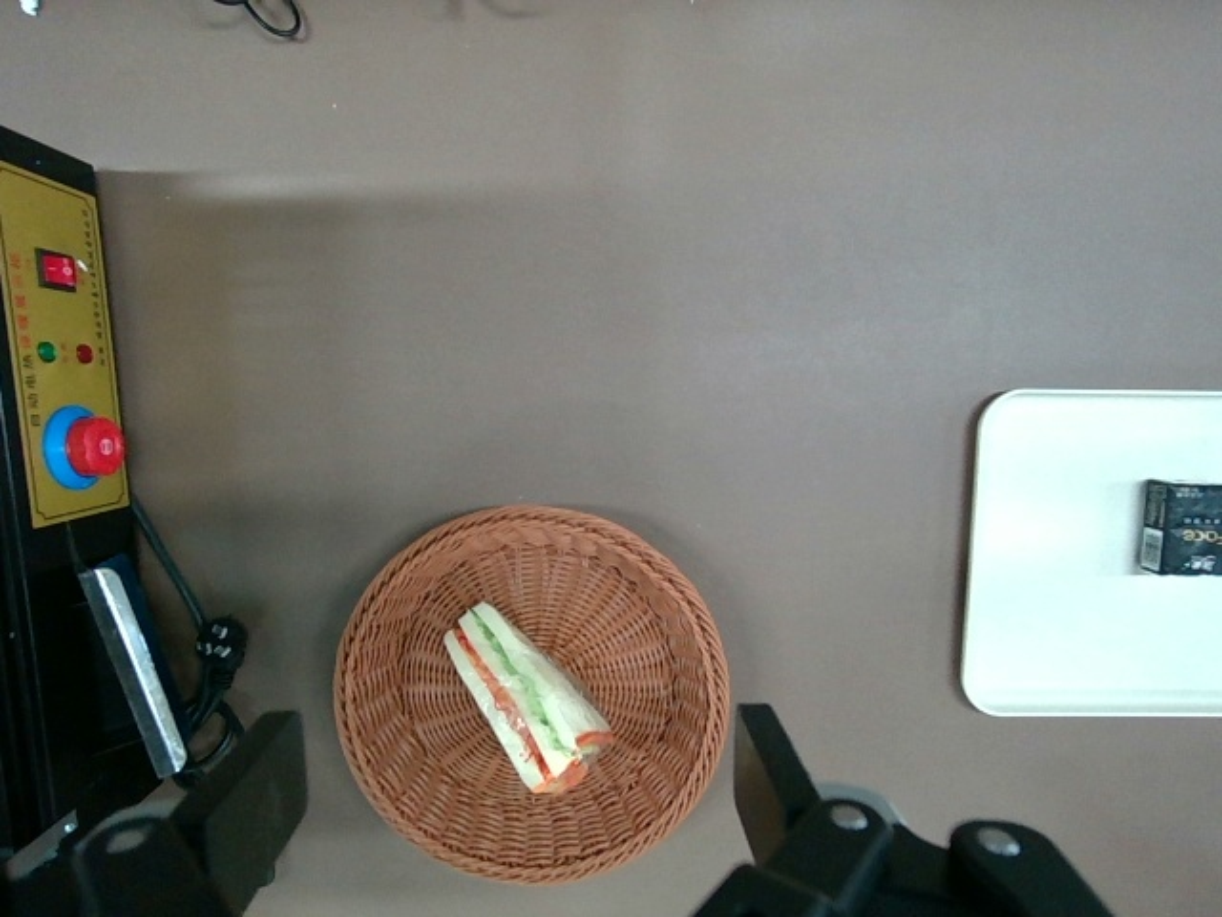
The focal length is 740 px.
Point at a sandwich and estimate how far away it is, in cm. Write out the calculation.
Position in the image: (526, 698)
Endpoints: (488, 725), (556, 667)
Apparent size = sqrt((556 - 488)^2 + (725 - 667)^2) = 89 px
True size ≈ 6.1 cm
Distance from the camera = focal length * true size / apparent size = 740 * 6.1 / 89 = 50.7 cm
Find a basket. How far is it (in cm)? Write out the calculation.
Position in the image: (650, 595)
Endpoints: (333, 695), (730, 695)
Apparent size = 730 - 333 = 397 px
True size ≈ 29.5 cm
Distance from the camera = focal length * true size / apparent size = 740 * 29.5 / 397 = 55.0 cm
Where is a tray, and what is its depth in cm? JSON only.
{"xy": [1070, 554], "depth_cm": 59.4}
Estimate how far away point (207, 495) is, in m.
0.581
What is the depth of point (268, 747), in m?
0.127
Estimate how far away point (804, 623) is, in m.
0.601
